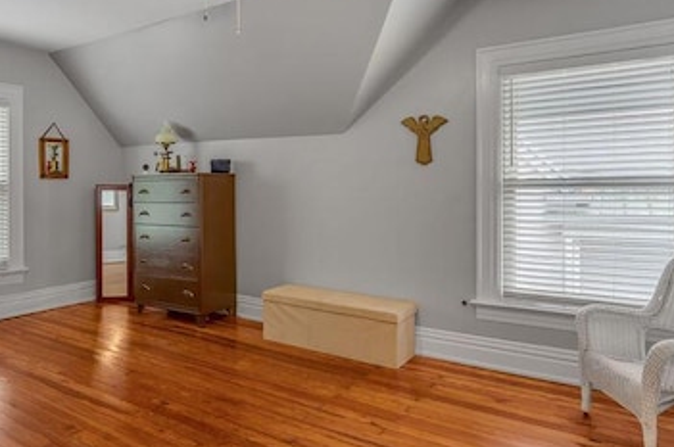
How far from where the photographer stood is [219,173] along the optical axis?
506cm

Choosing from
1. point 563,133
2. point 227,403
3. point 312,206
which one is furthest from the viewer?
point 312,206

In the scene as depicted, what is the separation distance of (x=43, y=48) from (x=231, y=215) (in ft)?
8.14

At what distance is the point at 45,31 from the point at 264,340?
10.8 feet

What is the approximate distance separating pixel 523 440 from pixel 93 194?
4.75 metres

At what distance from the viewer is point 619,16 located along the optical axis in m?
3.45

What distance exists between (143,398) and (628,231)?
121 inches

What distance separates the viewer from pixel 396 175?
13.9 ft

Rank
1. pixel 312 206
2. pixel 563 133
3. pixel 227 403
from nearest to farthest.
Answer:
pixel 227 403
pixel 563 133
pixel 312 206

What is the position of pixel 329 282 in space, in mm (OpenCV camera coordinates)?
(-92, 513, 4627)

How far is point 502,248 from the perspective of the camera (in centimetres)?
384

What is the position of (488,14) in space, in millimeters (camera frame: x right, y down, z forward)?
(989, -1409, 3789)

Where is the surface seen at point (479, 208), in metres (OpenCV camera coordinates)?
(0.95, -0.11, 3.86)

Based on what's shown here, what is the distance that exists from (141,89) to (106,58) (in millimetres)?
418

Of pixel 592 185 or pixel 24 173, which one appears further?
pixel 24 173

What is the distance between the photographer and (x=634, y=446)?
281cm

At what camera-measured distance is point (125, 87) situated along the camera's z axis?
5.06 meters

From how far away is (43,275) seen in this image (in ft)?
16.7

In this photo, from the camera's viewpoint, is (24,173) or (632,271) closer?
(632,271)

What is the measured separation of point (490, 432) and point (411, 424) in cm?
39

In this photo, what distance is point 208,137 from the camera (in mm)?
5309

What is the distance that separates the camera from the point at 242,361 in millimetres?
3822

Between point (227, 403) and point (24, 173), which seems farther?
point (24, 173)
